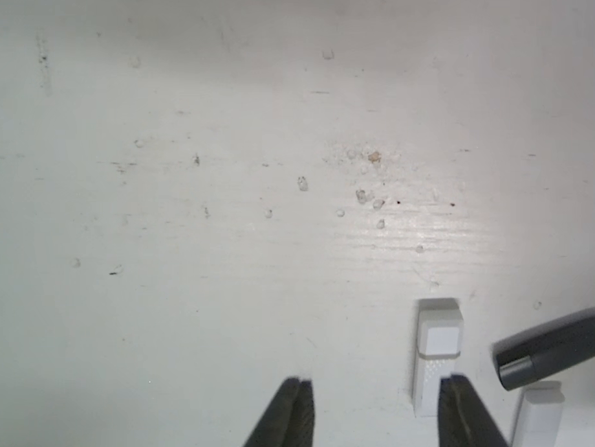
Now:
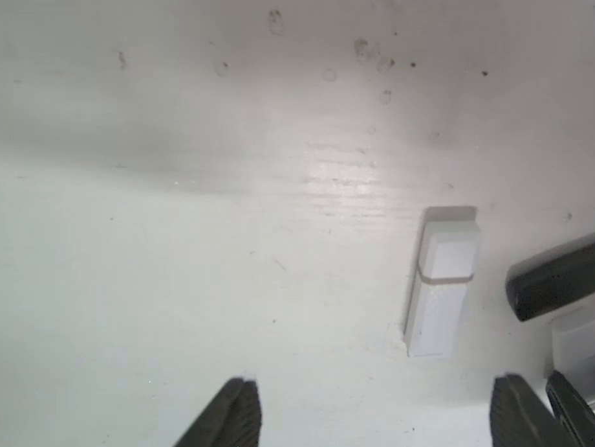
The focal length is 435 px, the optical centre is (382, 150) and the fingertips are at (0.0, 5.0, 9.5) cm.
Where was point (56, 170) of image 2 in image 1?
[164, 280]
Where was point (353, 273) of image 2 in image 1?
[366, 349]
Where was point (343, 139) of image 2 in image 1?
[352, 254]
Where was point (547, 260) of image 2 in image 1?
[523, 339]
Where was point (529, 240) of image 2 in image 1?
[506, 324]
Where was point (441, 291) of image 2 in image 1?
[435, 365]
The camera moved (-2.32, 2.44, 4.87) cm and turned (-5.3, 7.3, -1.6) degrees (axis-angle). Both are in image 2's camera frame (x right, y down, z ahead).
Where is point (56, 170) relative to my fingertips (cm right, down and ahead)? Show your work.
In image 1: (164, 280)
Lens distortion: small, but non-square pixels can throw off triangulation
Estimated depth: about 10.9 cm
Right of the camera = (x - centre x) * depth / focal length = (56 - 382) * 10.9 / 435 = -8.2 cm
Down from the camera = (y - centre y) * depth / focal length = (170 - 150) * 10.9 / 435 = 0.5 cm
Offset = (right, down, depth) - fingertips = (-8.2, 0.5, 10.9) - (0.0, 5.0, 9.5) = (-8.2, -4.5, 1.4) cm
Would closing now pinch that exact spot? no
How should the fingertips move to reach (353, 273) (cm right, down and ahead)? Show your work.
In image 1: (366, 349)
Lens distortion: small
With the camera's turn undone = (366, 349) rotated by (5.3, -7.3, 1.6) degrees = (307, 303)
Shift in x = 307 - 353 = -46 px
Pixels from centre = 307 - 382 = -75 px
Depth = (focal length * move right - pixels from centre * move ahead) / shift = (435 * (-2.32) - (-75) * 4.87) / (-46) = (-1009.2 - (-365.25)) / (-46) = -643.95 / (-46) = 14.0 cm
Right of the camera: about -0.9 cm
Down from the camera: about 3.7 cm
Offset = (right, down, depth) - fingertips = (-0.9, 3.7, 14.0) - (0.0, 5.0, 9.5) = (-0.9, -1.3, 4.5) cm
Would closing now pinch that exact spot? no
